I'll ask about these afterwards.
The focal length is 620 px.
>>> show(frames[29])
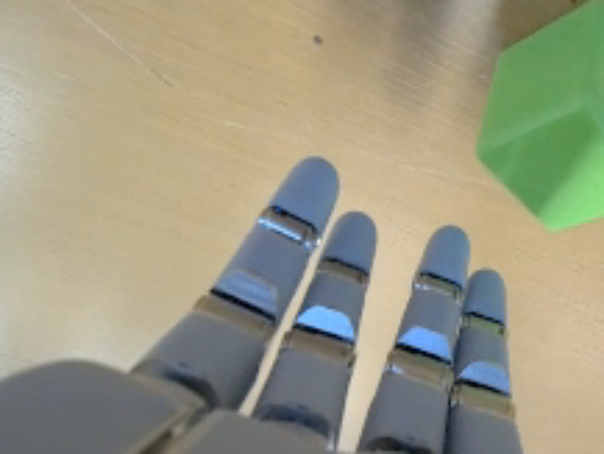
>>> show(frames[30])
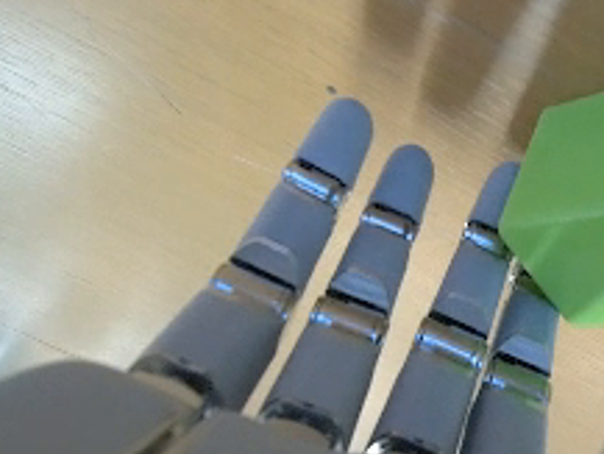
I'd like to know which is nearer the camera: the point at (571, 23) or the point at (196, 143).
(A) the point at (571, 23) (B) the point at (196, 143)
(A) the point at (571, 23)
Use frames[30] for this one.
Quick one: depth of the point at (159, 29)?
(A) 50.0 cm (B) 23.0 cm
(B) 23.0 cm
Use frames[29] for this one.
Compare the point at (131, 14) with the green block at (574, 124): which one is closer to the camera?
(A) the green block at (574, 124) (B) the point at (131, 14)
(A) the green block at (574, 124)
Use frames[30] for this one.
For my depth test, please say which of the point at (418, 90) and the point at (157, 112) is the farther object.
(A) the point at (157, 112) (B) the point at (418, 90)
(A) the point at (157, 112)
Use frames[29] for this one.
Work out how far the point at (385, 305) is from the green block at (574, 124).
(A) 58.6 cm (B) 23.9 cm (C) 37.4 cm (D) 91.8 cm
(B) 23.9 cm
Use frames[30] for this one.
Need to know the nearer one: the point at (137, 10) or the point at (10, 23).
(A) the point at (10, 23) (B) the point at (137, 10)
(B) the point at (137, 10)
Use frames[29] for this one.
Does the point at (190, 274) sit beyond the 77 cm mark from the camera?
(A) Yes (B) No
(B) No
